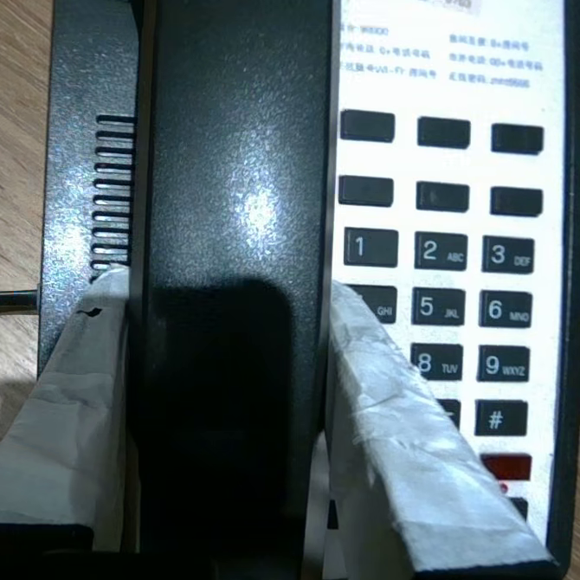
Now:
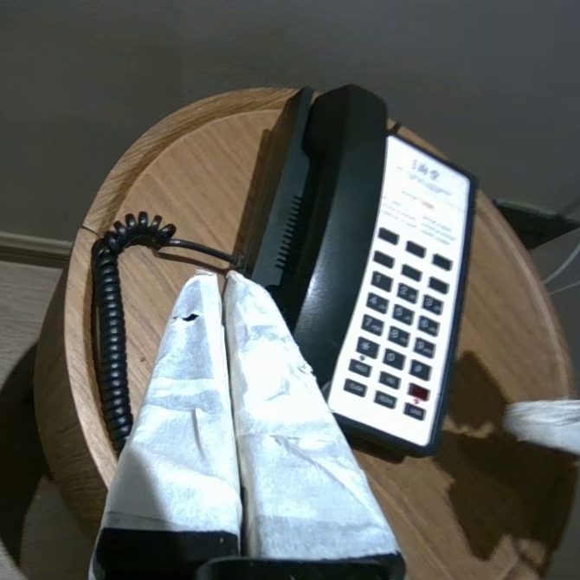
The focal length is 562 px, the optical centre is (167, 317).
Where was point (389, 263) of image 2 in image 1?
[383, 194]
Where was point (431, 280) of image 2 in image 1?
[496, 197]
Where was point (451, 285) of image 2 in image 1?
[548, 187]
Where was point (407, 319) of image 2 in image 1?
[450, 313]
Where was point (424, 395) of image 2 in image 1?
[519, 468]
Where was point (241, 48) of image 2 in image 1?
out of view
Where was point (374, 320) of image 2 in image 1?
hidden
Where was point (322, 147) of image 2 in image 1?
out of view
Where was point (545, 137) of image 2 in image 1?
out of view
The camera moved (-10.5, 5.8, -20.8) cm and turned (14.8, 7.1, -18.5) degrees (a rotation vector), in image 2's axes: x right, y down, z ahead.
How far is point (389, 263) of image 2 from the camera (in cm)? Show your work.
Match in image 1: (383, 194)
Lens distortion: small
Corrected for the turn = (383, 194) rotated by (-14.8, -7.1, 18.5) degrees = (309, 401)
Shift in y = 401 - 263 = 138 px
Pixels from centre = 401 - 317 = 84 px
Depth = (focal length * move down - pixels from centre * move ahead) / shift = (562 * 5.8 - 84 * (-20.8)) / 138 = (3259.6 - (-1747.2)) / 138 = 5006.8 / 138 = 36.3 cm
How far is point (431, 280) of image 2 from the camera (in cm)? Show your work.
Match in image 1: (496, 197)
Lens distortion: small
Corrected for the turn = (496, 197) rotated by (-14.8, -7.1, 18.5) degrees = (407, 437)
Shift in y = 437 - 280 = 157 px
Pixels from centre = 437 - 317 = 120 px
Depth = (focal length * move down - pixels from centre * move ahead) / shift = (562 * 5.8 - 120 * (-20.8)) / 157 = (3259.6 - (-2496)) / 157 = 5755.6 / 157 = 36.7 cm
